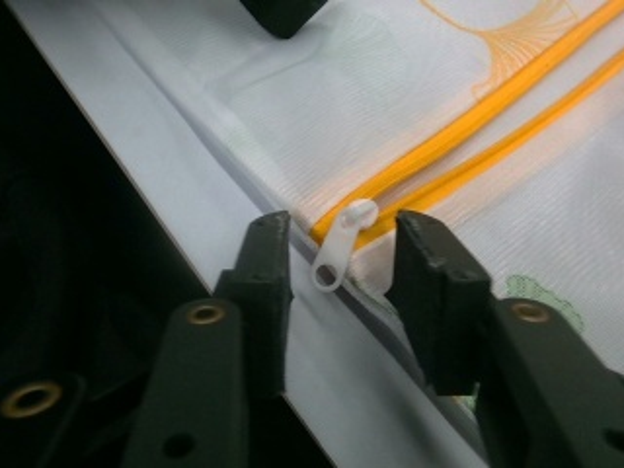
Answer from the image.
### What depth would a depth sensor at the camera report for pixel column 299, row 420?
I'd estimate 94 millimeters.

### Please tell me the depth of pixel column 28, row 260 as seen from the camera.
Looks like 188 millimeters.

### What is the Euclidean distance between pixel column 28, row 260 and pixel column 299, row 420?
Straight line: 158 millimeters.

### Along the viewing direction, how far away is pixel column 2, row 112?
About 219 millimeters from the camera.

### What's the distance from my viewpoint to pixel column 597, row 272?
Somewhere near 109 millimeters.

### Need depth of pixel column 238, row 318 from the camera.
That's 65 millimeters.

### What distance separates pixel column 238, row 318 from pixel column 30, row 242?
172 millimeters or so.

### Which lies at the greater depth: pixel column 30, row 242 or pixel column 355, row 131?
Pixel column 30, row 242 is more distant.

